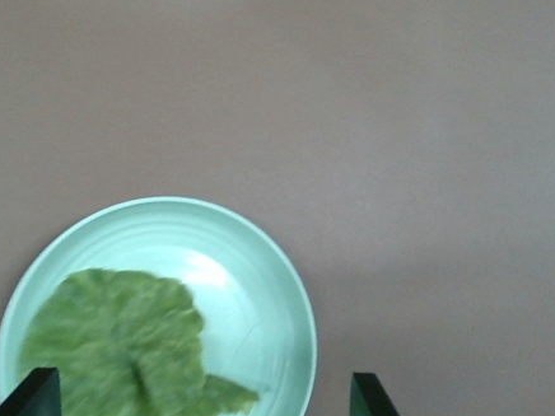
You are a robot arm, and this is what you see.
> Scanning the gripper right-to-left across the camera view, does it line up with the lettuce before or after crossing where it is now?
after
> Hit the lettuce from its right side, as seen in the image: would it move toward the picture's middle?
no
